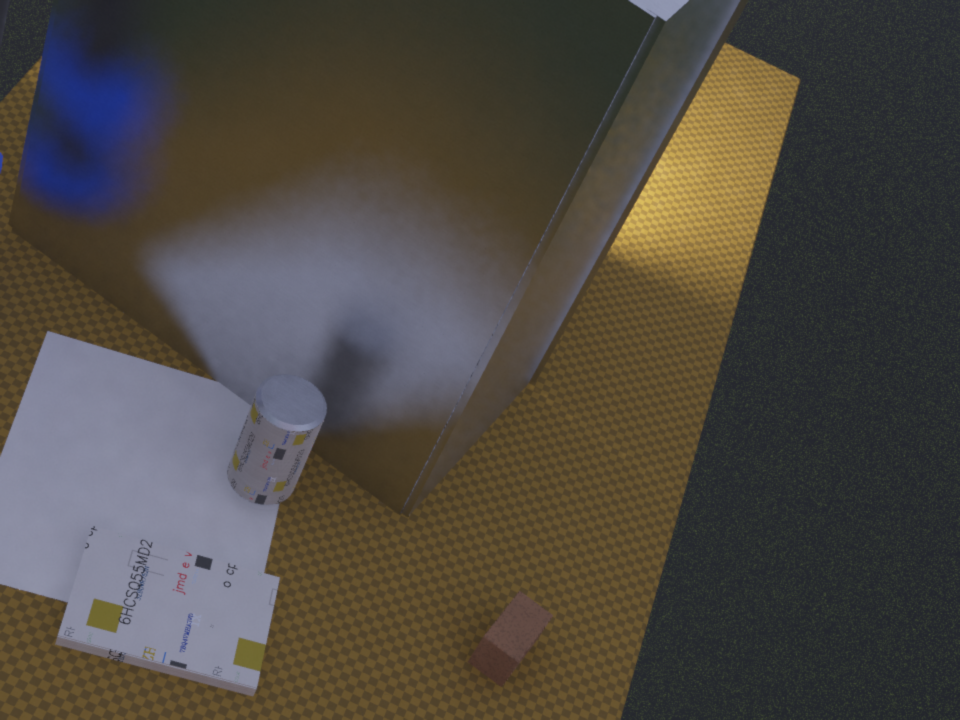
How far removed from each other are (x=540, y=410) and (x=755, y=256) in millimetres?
1628

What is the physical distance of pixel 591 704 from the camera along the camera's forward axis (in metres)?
1.61

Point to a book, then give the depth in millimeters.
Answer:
(169, 611), 1513 millimeters

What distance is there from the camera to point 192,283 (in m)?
1.66

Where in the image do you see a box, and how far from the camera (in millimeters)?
[510, 638], 1576 millimeters

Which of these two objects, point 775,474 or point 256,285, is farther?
point 775,474

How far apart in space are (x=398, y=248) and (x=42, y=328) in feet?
1.33

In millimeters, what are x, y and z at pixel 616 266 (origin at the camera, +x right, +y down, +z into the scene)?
(159, -109, 2033)

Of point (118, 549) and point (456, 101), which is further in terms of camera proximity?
point (118, 549)

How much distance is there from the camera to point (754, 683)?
2686 millimetres

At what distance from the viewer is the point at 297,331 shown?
162.0 centimetres

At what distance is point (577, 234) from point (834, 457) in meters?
1.68

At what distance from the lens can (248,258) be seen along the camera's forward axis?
160.1cm

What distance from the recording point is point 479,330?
4.926ft

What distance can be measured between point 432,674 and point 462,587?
0.347 ft

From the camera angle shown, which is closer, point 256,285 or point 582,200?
point 582,200

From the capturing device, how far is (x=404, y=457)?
1637 mm

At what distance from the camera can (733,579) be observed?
9.224 feet

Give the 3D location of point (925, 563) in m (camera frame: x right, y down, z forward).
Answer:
(0.764, 0.349, 2.983)
